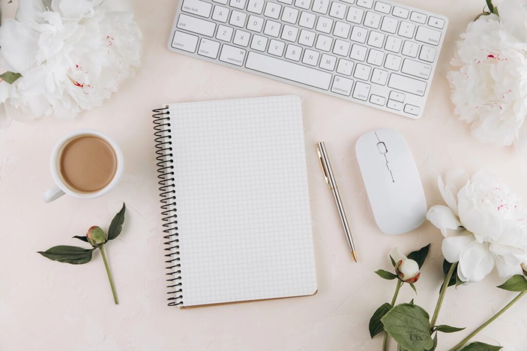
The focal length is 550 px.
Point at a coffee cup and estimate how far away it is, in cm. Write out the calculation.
Location: (84, 166)
Edges: (42, 194), (117, 145)
Size in the image = √((117 − 42)² + (194 − 145)²) = 90 px
Real size ≈ 9.0 cm
Depth = focal length × real size / size in the image = 550 × 9.0 / 90 = 55.0 cm
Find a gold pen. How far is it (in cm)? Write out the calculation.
Location: (335, 195)
Edges: (319, 143), (355, 261)
Size in the image = √((355 − 319)² + (261 − 143)²) = 123 px
Real size ≈ 13.2 cm
Depth = focal length × real size / size in the image = 550 × 13.2 / 123 = 59.0 cm
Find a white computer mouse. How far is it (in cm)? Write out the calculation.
Location: (391, 181)
Edges: (376, 130), (407, 232)
Size in the image = √((407 − 376)² + (232 − 130)²) = 107 px
Real size ≈ 11.3 cm
Depth = focal length × real size / size in the image = 550 × 11.3 / 107 = 58.1 cm
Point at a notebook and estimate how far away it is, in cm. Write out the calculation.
Location: (235, 200)
Edges: (226, 100), (243, 299)
Size in the image = √((243 − 226)² + (299 − 100)²) = 200 px
Real size ≈ 21.2 cm
Depth = focal length × real size / size in the image = 550 × 21.2 / 200 = 58.3 cm
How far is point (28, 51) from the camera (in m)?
0.528
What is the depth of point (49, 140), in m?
0.592
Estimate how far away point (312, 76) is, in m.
0.593
